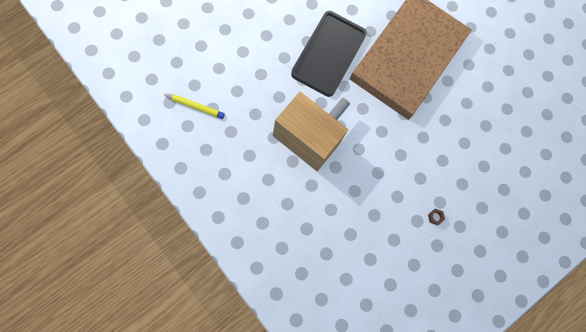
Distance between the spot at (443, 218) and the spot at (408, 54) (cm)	23.6 cm
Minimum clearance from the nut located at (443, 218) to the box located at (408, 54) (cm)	13.2 cm
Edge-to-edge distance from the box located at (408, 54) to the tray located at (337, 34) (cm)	0.9 cm
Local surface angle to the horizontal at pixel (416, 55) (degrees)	0 degrees
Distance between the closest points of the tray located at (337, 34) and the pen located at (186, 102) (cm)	11.1 cm
